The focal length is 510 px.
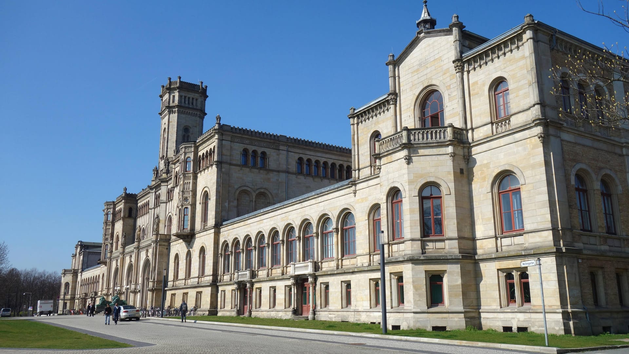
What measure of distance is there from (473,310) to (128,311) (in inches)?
1337

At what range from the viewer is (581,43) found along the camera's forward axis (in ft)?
93.9

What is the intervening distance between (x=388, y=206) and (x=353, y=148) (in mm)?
9471

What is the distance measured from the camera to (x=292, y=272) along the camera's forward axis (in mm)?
41156

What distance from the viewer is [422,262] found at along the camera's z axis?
88.7 feet

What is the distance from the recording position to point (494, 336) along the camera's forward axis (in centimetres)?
2208

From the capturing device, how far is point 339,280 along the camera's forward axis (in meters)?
36.0

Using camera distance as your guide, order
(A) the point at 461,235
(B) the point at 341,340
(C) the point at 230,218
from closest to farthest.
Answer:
(B) the point at 341,340
(A) the point at 461,235
(C) the point at 230,218

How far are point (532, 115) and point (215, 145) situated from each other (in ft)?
123

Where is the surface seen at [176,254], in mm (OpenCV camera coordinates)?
(-17415, 9730, 64750)

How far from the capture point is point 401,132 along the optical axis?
2894 cm

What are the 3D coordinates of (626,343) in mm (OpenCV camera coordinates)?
(11783, 6284, 19406)

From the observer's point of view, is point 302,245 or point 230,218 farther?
point 230,218

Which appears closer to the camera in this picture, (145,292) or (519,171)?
(519,171)

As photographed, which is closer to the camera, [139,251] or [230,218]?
[230,218]

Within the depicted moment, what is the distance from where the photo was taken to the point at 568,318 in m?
22.8

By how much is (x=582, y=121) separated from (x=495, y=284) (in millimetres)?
9028

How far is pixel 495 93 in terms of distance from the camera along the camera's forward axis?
2839cm

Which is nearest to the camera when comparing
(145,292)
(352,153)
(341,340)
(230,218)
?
(341,340)

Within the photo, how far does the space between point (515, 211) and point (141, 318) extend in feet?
143

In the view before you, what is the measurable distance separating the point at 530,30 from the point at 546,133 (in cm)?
548

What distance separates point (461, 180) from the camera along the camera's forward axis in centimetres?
2853

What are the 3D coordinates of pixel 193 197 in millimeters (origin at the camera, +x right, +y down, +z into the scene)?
(-14296, 2373, 60469)
